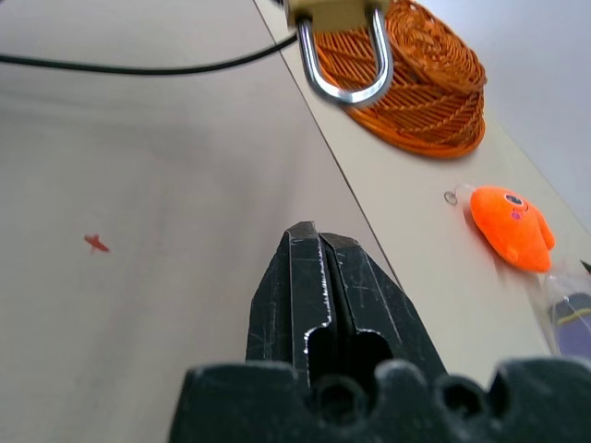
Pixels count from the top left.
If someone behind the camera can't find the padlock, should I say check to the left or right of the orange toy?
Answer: left
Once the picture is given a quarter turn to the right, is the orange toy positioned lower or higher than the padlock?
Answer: lower
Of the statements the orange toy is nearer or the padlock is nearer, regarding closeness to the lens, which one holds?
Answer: the padlock is nearer
